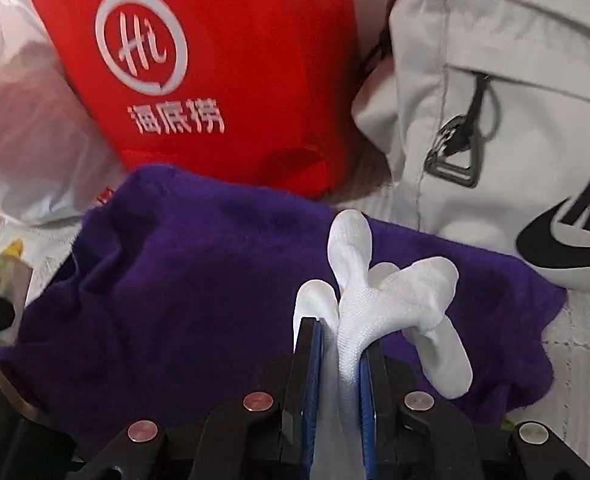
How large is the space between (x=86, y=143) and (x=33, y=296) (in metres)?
0.167

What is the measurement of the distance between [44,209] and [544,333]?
1.512 feet

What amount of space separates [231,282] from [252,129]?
0.355ft

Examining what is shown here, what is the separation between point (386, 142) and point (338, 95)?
0.048 m

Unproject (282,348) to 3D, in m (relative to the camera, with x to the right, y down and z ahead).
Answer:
(-0.009, 0.068, 0.225)

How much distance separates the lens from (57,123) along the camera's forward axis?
0.306 m

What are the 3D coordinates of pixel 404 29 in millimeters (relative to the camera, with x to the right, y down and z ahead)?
(62, -124, 187)

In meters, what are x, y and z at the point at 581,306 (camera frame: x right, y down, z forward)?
(0.189, 0.046, 0.191)

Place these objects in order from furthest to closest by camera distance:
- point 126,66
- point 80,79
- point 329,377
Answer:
1. point 80,79
2. point 126,66
3. point 329,377

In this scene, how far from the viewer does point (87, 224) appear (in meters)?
0.285

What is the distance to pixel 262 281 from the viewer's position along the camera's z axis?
10.19 inches

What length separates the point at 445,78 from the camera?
7.22 inches

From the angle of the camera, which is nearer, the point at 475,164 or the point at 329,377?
the point at 329,377

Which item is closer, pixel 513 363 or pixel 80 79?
pixel 513 363

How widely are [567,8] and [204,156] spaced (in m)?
0.269

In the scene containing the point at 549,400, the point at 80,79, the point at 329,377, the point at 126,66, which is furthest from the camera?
the point at 80,79

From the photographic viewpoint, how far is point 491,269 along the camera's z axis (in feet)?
0.631

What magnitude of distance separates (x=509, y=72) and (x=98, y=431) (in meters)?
0.319

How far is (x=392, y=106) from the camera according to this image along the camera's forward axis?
0.738ft

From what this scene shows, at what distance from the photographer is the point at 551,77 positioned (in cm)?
14.2

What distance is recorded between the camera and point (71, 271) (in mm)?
277

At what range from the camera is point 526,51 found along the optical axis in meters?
0.144
